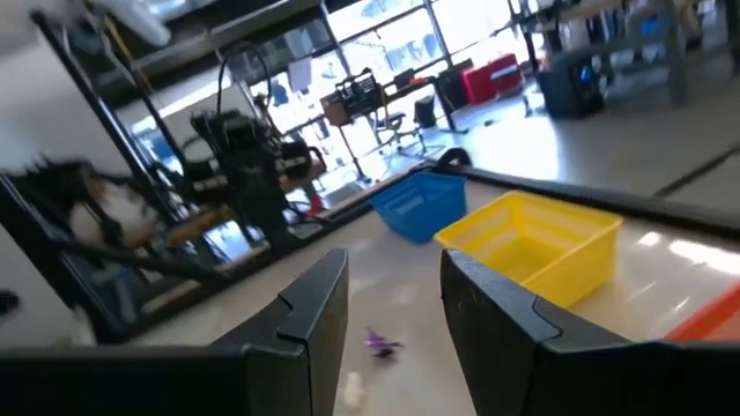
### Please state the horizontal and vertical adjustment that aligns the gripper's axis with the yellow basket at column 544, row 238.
right: 18.0 centimetres and down: 11.9 centimetres

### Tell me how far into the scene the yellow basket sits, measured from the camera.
40.5 centimetres

